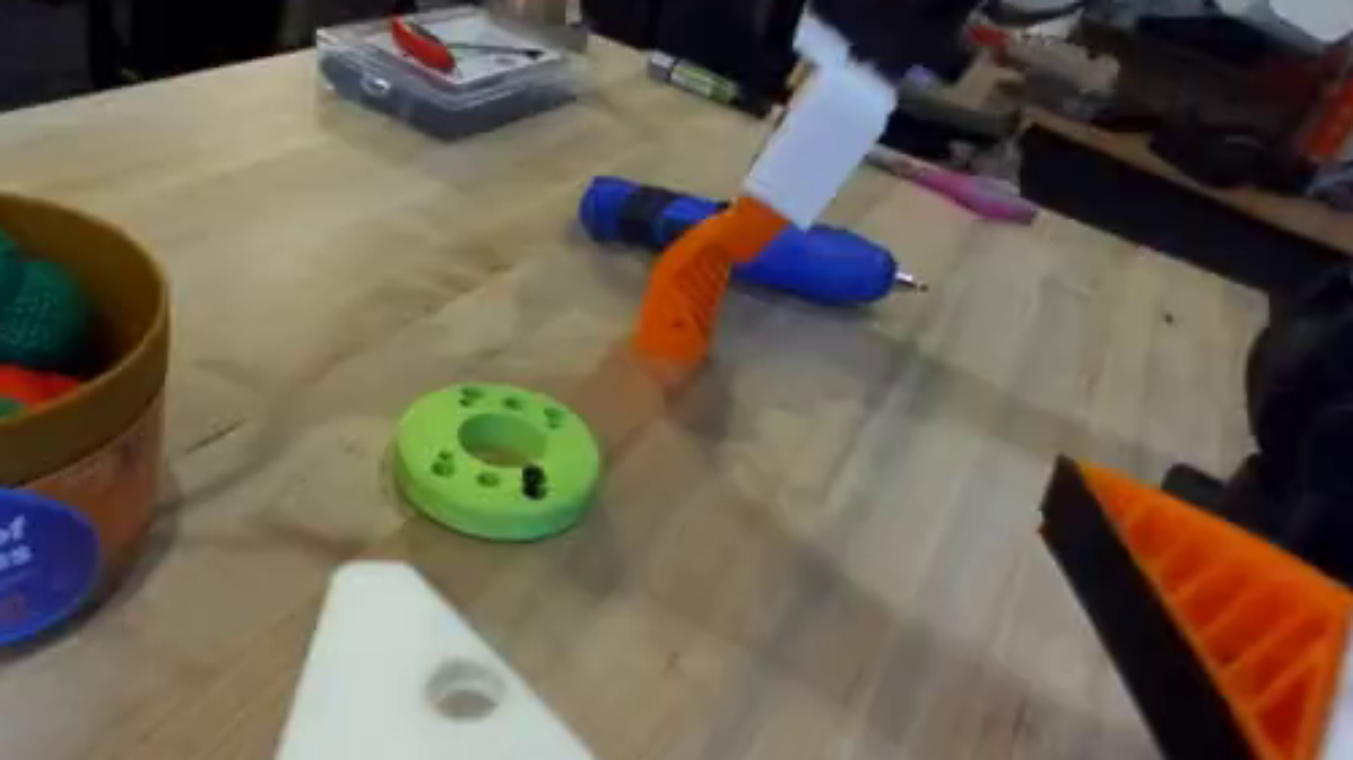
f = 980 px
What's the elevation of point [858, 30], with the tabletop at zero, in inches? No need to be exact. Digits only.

8

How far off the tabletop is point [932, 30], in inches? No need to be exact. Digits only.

8

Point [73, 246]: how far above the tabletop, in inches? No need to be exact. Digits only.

3

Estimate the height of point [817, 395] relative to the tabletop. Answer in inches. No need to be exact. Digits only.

0

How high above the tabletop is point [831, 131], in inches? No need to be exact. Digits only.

6

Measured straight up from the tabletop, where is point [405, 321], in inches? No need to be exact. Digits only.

0

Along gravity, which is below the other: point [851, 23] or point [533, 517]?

point [533, 517]

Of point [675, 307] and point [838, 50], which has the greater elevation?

point [838, 50]

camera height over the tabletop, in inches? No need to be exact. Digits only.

11

